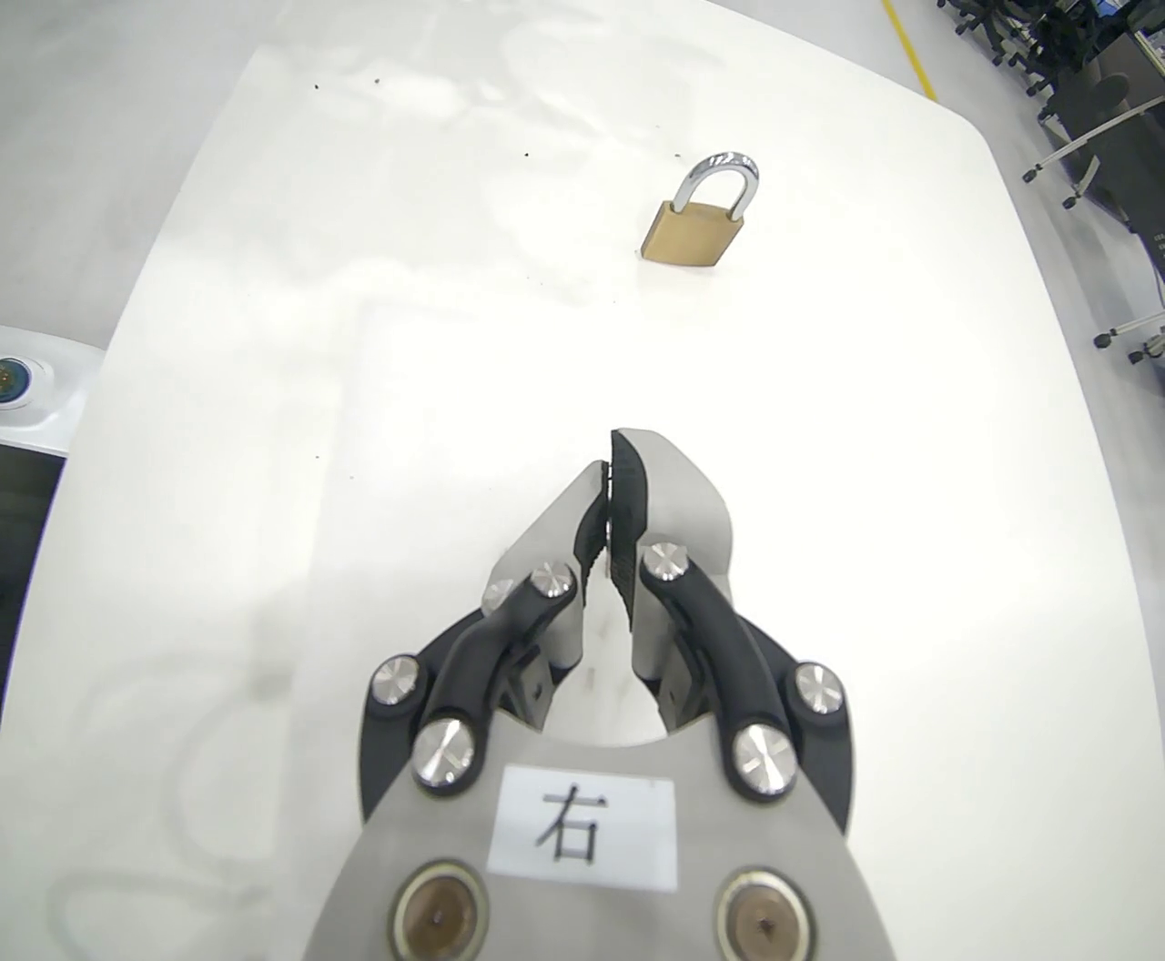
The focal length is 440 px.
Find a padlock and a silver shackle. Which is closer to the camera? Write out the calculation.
Padlock: pixel (689, 235), depth ~ 22.2 cm
Silver shackle: pixel (722, 161), depth ~ 18.9 cm
Depths: 18.9 < 22.2
Closer: silver shackle
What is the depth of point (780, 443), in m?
0.22
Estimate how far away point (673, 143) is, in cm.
27.2
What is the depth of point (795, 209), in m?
0.28
